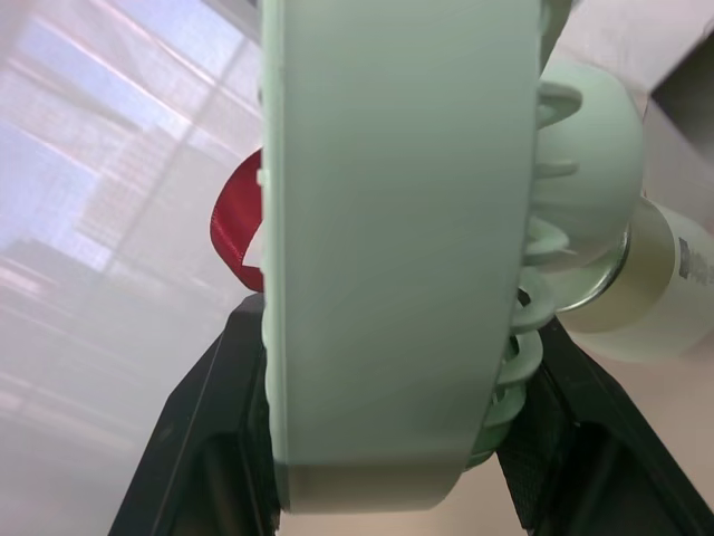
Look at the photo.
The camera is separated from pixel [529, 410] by 0.067 meters.
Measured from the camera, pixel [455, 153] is 0.054 meters away.
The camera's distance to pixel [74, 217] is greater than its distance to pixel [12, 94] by 0.095 meters.
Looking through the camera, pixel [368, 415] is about 0.059 meters away.
